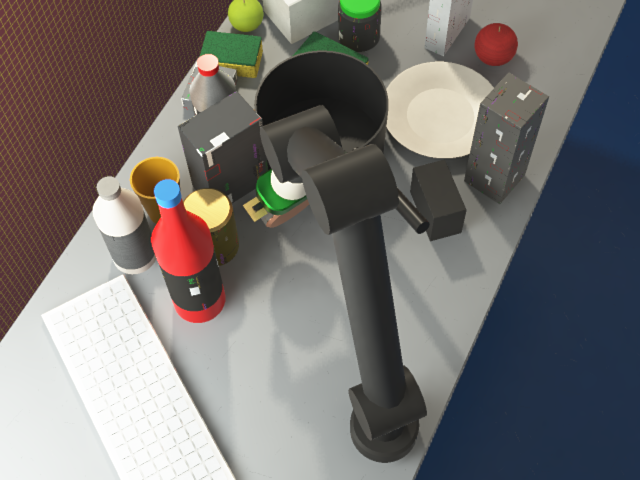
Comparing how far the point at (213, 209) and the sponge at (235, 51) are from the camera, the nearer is the point at (213, 209).
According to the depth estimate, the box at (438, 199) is one hundred thirty-nine centimetres from the camera.
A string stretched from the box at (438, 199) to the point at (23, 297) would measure one hundred four centimetres.
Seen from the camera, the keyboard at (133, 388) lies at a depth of one hundred thirty-two centimetres.
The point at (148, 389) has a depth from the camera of one hundred thirty-two centimetres.
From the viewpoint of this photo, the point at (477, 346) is two hundred thirteen centimetres away.
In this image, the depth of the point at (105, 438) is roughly one hundred twenty-nine centimetres.
